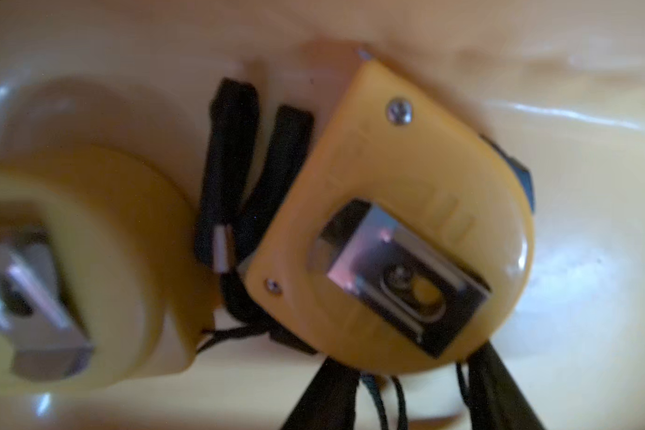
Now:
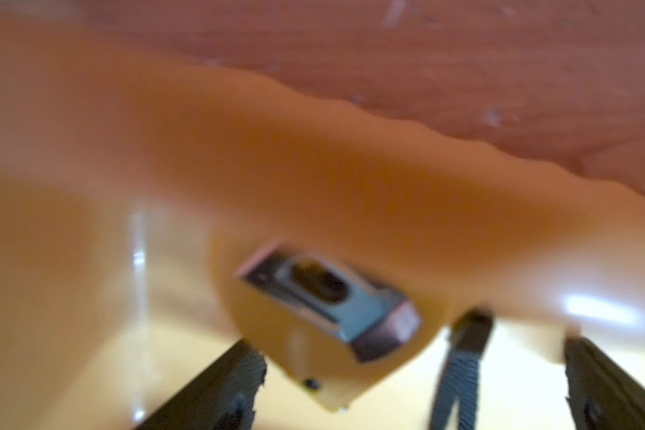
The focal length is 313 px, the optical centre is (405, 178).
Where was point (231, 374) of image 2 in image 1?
on the gripper
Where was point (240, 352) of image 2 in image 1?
on the gripper
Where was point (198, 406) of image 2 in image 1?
on the gripper
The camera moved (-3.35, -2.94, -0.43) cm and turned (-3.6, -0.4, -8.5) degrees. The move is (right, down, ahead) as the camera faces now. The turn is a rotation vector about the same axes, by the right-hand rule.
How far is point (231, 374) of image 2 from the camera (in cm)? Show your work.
Match in image 1: it moves with the camera, so can't triangulate
Depth by eye ≈ 8.1 cm
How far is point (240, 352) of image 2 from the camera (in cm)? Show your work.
Match in image 1: it moves with the camera, so can't triangulate
Depth by eye ≈ 8.6 cm
